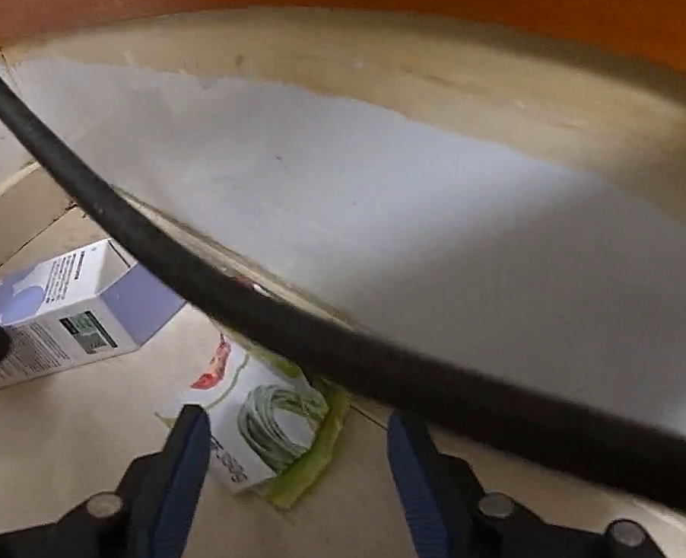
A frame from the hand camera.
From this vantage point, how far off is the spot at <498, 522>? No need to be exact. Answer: From the viewpoint of this photo, the spot at <498, 522> is 7 cm away.
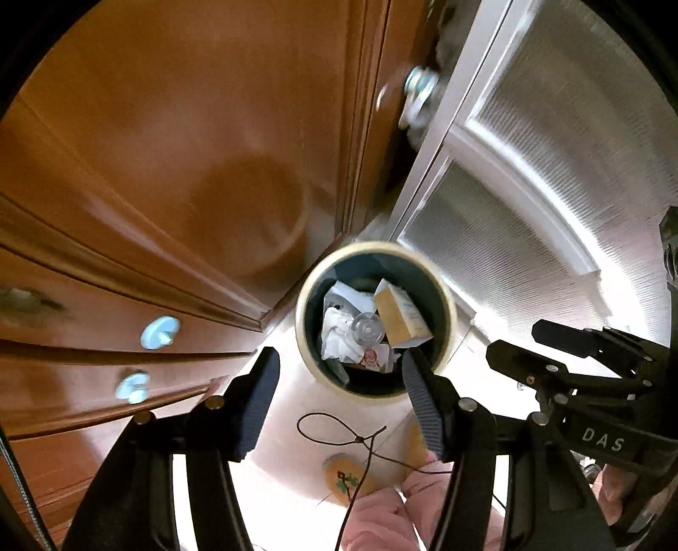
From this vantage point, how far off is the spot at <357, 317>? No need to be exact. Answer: From the viewpoint of this photo, the spot at <357, 317> is 45 cm away.
